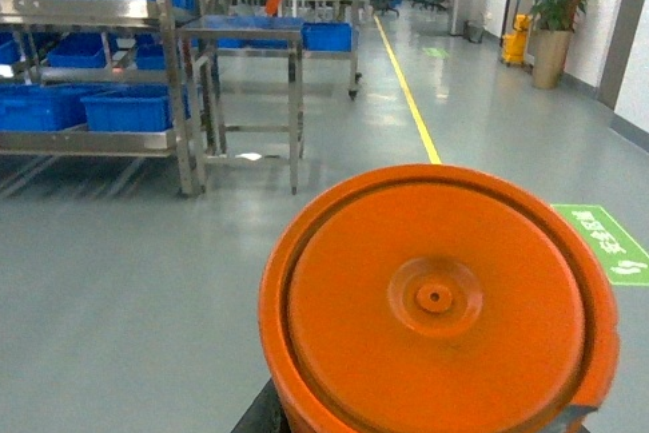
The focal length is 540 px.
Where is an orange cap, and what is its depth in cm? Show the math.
Location: (440, 313)
Opposite edges: (260, 313), (614, 308)
Span in the image = √((614 − 260)² + (313 − 308)²) = 354 px
True span ≈ 4.6 cm
Depth = focal length × true span ÷ span in the image = 540 × 4.6 ÷ 354 = 7.0 cm
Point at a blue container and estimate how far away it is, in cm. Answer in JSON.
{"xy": [12, 112], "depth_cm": 223.8}
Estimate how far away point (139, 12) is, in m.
1.989
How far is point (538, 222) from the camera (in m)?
0.072
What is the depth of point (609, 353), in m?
0.067
